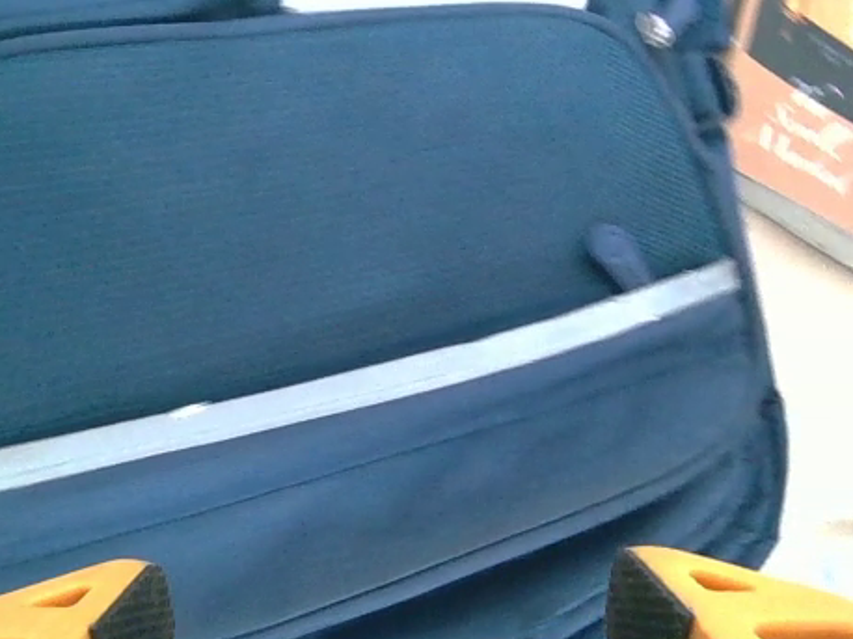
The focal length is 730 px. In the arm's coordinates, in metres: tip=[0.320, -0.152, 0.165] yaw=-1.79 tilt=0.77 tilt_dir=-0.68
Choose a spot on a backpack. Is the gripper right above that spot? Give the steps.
Backpack: pixel (254, 213)
Where the gripper would land: (249, 544)
Error right in the picture ≈ -0.002 m
Error up in the picture ≈ 0.079 m
Picture right, in the arm's axes = (cos(yaw), sin(yaw)) = (cos(-1.79), sin(-1.79)) = (-0.217, -0.976)
Picture up, in the arm's axes = (-sin(yaw), cos(yaw)) = (0.976, -0.217)
Move = error right × picture right + error up × picture up = -0.002 × (-0.217, -0.976) + 0.079 × (0.976, -0.217) = (0.078, -0.015) m
New position = tip + move = (0.320, -0.152) + (0.078, -0.015) = (0.398, -0.167) m
Distance to move = √(0.078² + (-0.015)²) = 0.079 m
Lined up (within 0.02 m)? 0.079 ≥ 0.02, so no
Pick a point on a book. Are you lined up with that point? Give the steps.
Book: pixel (850, 54)
Where the gripper would land: (249, 544)
Error right in the picture ≈ 0.314 m
Error up in the picture ≈ 0.231 m
Picture right, in the arm's axes = (cos(yaw), sin(yaw)) = (cos(-1.79), sin(-1.79)) = (-0.217, -0.976)
Picture up, in the arm's axes = (-sin(yaw), cos(yaw)) = (0.976, -0.217)
Move = error right × picture right + error up × picture up = 0.314 × (-0.217, -0.976) + 0.231 × (0.976, -0.217) = (0.157, -0.357) m
New position = tip + move = (0.320, -0.152) + (0.157, -0.357) = (0.477, -0.509) m
Distance to move = √(0.157² + (-0.357)²) = 0.390 m
Lined up (within 0.02 m)? 0.390 ≥ 0.02, so no
